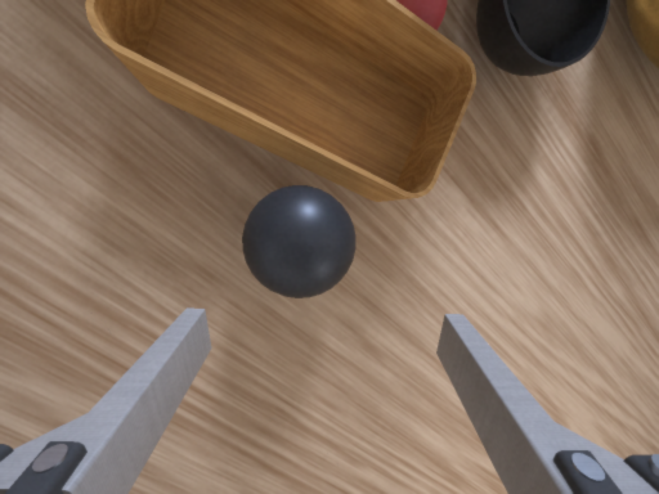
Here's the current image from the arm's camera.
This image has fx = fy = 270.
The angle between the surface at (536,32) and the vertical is 48 deg.
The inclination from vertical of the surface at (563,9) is 30 deg.
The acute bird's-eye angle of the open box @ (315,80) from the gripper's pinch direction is 21 deg.
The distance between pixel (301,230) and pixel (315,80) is 12 centimetres.
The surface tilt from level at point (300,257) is 11 deg.
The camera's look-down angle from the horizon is 74 deg.
